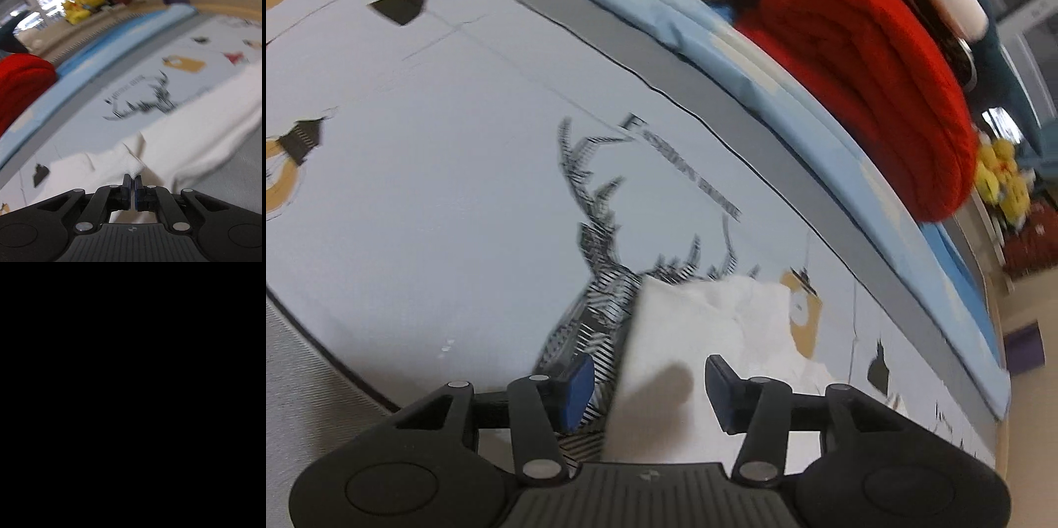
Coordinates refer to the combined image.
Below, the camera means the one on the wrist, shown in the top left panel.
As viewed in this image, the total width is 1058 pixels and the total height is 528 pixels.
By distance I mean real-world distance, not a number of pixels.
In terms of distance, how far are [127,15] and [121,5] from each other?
0.370 ft

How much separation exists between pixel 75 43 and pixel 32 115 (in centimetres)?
78.3

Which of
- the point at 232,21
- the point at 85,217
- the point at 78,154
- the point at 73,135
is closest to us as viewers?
the point at 85,217

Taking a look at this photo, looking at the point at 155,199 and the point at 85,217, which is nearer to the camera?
the point at 85,217

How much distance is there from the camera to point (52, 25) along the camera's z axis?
1092 millimetres

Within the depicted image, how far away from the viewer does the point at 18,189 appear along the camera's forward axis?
13.21 inches

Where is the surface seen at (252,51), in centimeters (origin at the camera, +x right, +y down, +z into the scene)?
(34.9, -23.7, 34.0)

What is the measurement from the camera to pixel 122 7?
1.07 m

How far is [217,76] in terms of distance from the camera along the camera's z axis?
12.72 inches

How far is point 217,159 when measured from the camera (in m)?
0.21

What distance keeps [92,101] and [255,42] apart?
0.56 metres

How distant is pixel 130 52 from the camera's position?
22.50 inches

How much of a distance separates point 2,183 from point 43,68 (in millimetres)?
471

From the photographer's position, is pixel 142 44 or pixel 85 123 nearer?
pixel 85 123

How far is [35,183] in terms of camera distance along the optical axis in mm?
324

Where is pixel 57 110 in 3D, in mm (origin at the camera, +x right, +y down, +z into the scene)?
(-239, -69, 497)

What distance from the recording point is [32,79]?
0.56 metres
